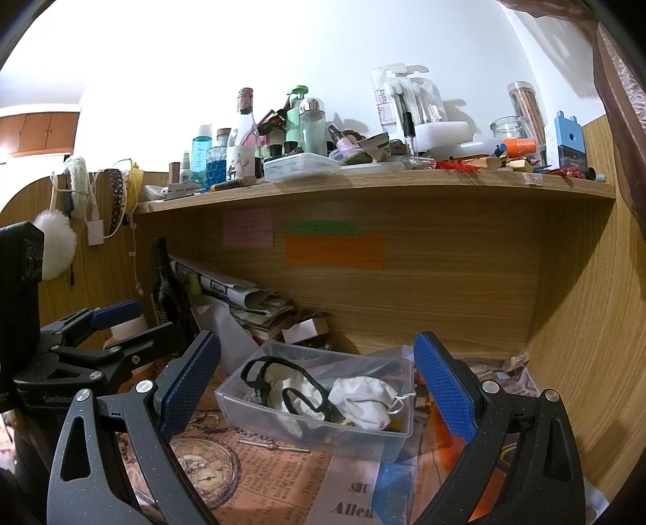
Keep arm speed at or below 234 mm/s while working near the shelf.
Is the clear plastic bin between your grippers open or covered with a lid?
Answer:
The bin is open, with no lid on top.
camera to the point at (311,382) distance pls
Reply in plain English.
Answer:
0.324 meters or so.
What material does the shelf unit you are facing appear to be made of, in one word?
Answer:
Wood
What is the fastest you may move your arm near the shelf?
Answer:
I may move my arm at up to 234 mm/s near the shelf.
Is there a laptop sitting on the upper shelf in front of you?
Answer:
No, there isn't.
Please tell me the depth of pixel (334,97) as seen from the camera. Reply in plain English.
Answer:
It's 0.423 meters away.
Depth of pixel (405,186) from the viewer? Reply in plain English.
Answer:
Around 0.222 meters.
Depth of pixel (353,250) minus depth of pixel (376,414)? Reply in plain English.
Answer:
0.230 meters, approximately.
